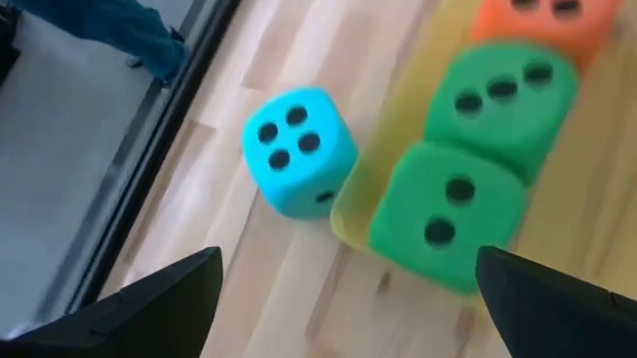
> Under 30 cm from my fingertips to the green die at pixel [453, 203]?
Yep.
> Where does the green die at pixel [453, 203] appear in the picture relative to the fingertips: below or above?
In the picture, the green die at pixel [453, 203] is above the fingertips.
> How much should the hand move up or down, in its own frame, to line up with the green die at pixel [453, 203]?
In gripper coordinates, the vertical correction needed to align with the green die at pixel [453, 203] is 0.020 m down.
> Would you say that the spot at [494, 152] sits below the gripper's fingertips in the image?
Nope.
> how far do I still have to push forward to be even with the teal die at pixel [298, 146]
Still 0.165 m.
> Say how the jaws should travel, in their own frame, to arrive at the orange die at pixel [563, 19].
Move 0.142 m to the right, 0.083 m up and 0.152 m forward.
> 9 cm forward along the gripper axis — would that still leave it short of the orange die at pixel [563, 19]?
Yep.
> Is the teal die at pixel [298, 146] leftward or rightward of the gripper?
Left!
